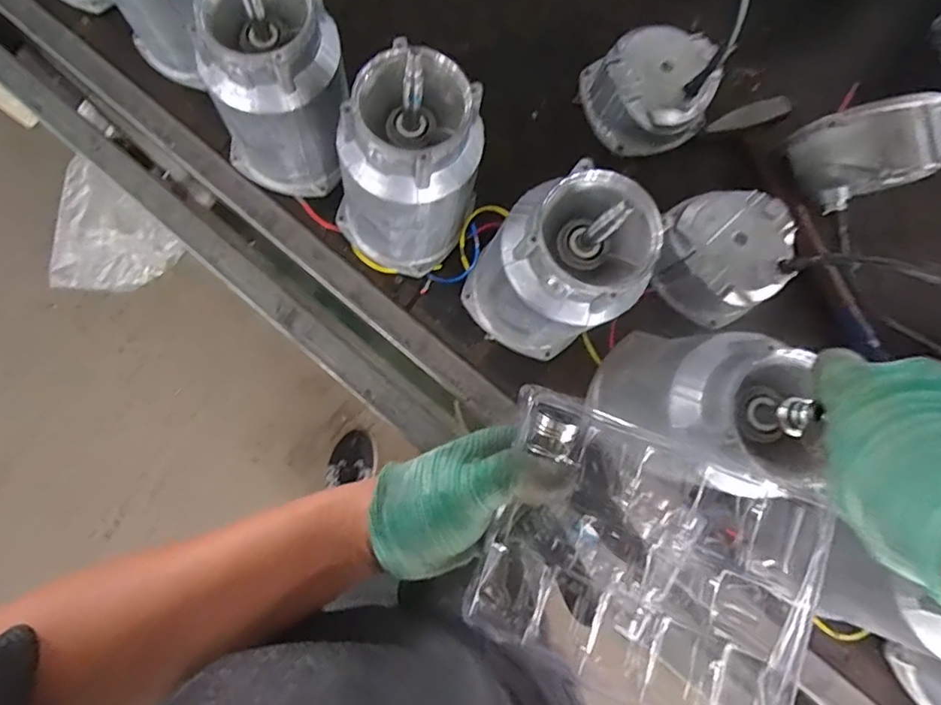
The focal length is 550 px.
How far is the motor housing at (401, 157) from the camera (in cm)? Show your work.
Edge pixels: (425, 46), (384, 271)
True size ≈ 20.5 cm
Size in the image = √((425 - 384)² + (271 - 46)²) = 229 px
Depth = focal length × true size / size in the image = 550 × 20.5 / 229 = 49.2 cm
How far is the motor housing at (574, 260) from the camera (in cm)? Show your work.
Edge pixels: (628, 177), (507, 348)
True size ≈ 18.5 cm
Size in the image = √((628 - 507)² + (348 - 177)²) = 209 px
Depth = focal length × true size / size in the image = 550 × 18.5 / 209 = 48.7 cm
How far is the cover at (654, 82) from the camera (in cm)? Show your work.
Edge pixels: (578, 83), (720, 83)
True size ≈ 15.9 cm
Size in the image = 720 - 578 = 142 px
Depth = focal length × true size / size in the image = 550 × 15.9 / 142 = 61.6 cm
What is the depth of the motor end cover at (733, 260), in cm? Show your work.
Edge pixels: (654, 272), (798, 272)
True size ≈ 14.8 cm
Size in the image = 798 - 654 = 144 px
Depth = focal length × true size / size in the image = 550 × 14.8 / 144 = 56.5 cm
